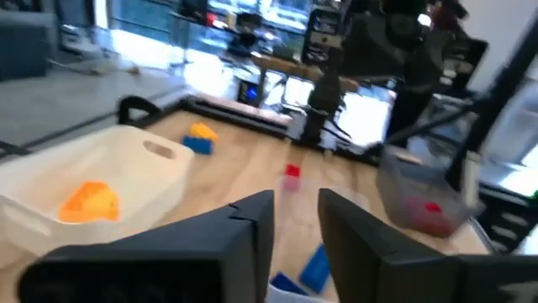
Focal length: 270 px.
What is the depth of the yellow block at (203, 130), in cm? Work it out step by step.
Physical span ≈ 6.5 cm
Edges: (190, 127), (216, 134)
Span in pixels = √((216 − 190)² + (134 − 127)²) = 27 px
Distance = focal length × physical span / span in pixels = 270 × 6.5 / 27 = 65.0 cm
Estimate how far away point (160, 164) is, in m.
0.433
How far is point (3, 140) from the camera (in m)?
1.819
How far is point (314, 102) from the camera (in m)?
0.674
